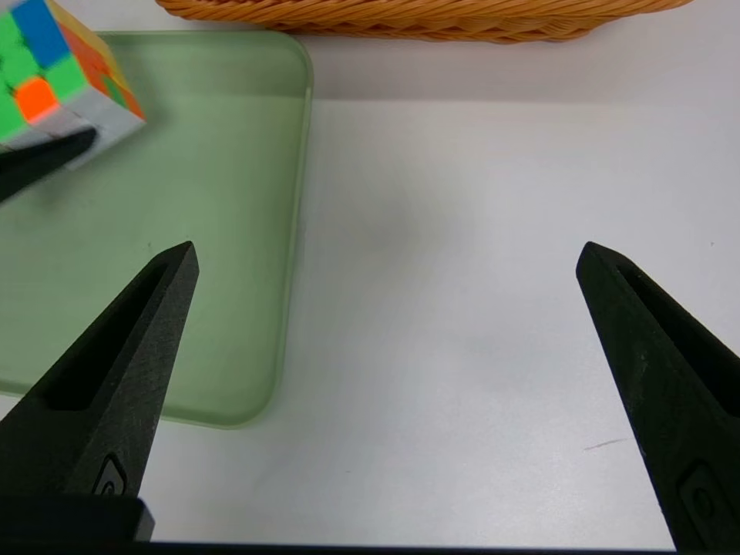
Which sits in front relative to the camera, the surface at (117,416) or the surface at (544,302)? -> The surface at (117,416)
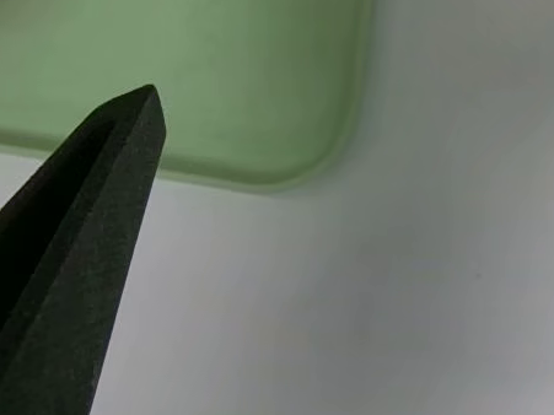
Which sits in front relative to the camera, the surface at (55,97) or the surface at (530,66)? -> The surface at (530,66)
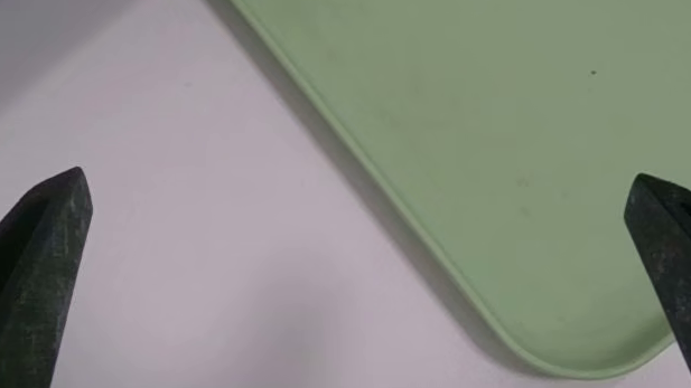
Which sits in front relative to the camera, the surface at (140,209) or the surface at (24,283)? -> The surface at (24,283)
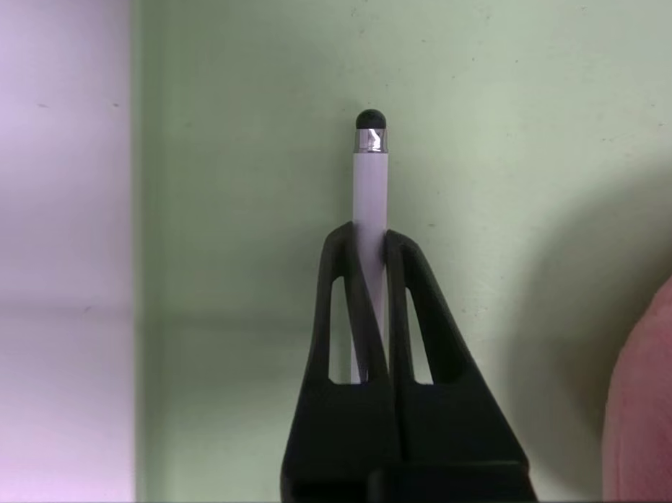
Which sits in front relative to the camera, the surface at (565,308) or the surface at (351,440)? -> The surface at (351,440)
